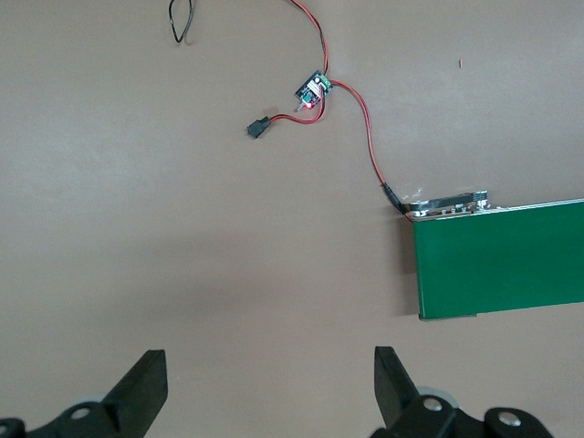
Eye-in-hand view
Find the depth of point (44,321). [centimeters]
62.5 cm
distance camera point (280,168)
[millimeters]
567 mm
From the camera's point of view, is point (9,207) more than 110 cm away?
no
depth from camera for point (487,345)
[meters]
0.599 m
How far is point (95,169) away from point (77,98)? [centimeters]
11.5 cm
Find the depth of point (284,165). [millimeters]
566 mm
